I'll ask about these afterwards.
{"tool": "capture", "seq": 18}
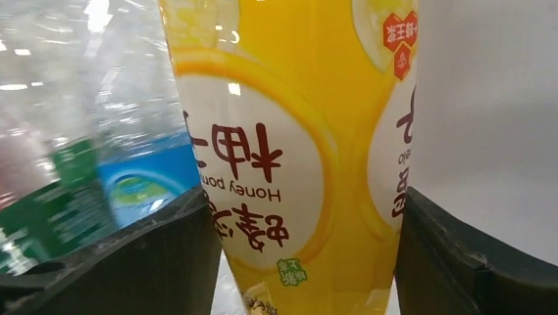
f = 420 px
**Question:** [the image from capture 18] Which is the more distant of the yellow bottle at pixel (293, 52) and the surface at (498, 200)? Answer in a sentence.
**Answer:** The surface at (498, 200) is further away.

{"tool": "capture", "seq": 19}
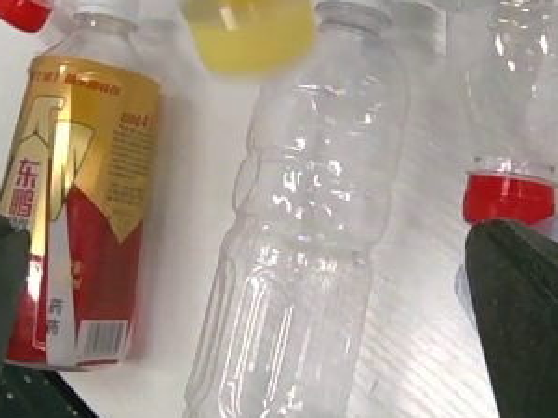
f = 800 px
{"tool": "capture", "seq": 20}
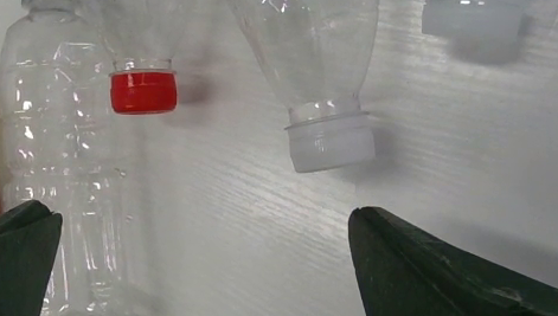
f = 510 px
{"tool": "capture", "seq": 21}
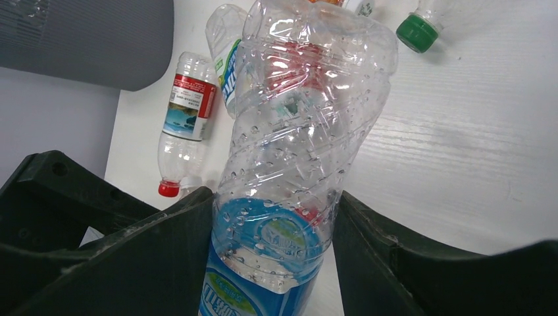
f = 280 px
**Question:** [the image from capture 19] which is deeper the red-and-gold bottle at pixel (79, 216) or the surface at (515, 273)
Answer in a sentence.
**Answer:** The more distant is the red-and-gold bottle at pixel (79, 216).

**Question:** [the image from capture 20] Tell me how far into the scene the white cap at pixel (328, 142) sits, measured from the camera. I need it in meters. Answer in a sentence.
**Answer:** I'd say 0.197 m.

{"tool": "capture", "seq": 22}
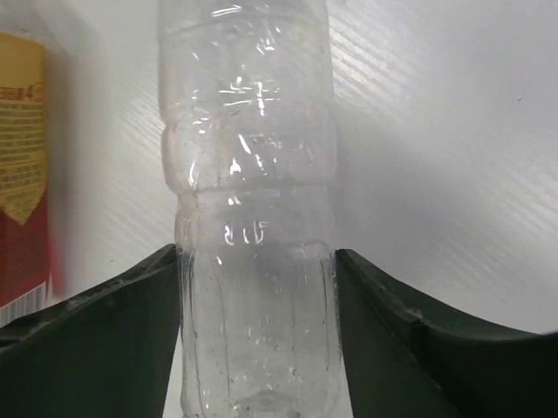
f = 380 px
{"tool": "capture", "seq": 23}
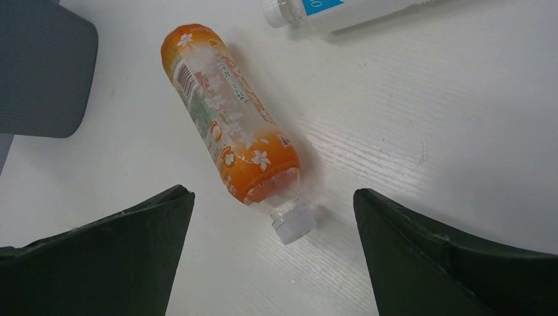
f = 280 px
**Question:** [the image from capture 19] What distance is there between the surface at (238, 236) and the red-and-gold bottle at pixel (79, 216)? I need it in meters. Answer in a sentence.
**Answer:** That's roughly 0.084 m.

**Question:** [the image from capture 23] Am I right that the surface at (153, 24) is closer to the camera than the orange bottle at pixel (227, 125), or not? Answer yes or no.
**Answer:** no

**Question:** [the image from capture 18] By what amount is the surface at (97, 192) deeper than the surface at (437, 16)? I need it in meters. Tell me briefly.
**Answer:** By about 0.064 m.

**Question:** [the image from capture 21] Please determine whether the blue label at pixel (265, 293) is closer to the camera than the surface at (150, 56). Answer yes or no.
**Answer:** yes

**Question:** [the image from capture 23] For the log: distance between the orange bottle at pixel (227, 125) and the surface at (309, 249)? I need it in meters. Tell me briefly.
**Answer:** ~0.125 m

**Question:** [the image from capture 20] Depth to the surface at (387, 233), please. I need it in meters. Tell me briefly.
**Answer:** About 0.122 m from the camera.

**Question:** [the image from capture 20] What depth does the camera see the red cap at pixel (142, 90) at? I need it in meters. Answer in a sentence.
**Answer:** The depth is 0.235 m.

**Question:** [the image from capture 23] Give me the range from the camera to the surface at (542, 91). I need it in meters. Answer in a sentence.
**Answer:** That's 0.182 m.

